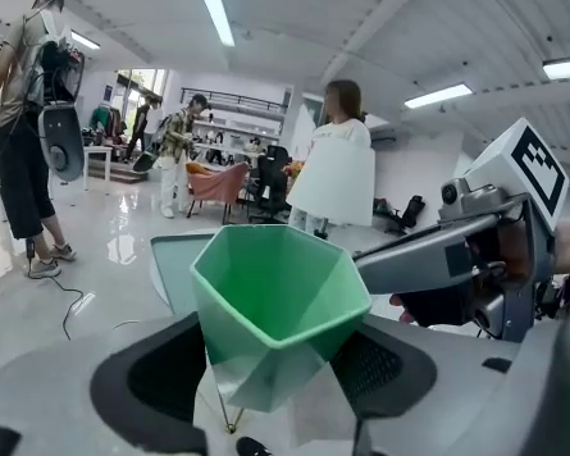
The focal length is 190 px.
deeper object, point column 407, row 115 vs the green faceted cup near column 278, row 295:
point column 407, row 115
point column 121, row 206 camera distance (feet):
6.8
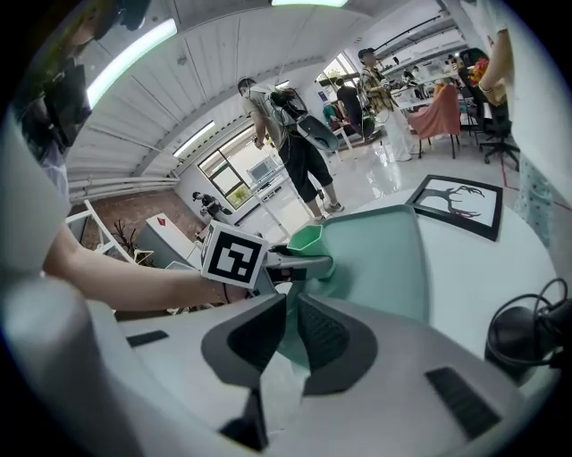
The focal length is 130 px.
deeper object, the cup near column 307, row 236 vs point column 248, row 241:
cup near column 307, row 236
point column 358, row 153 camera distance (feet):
9.0
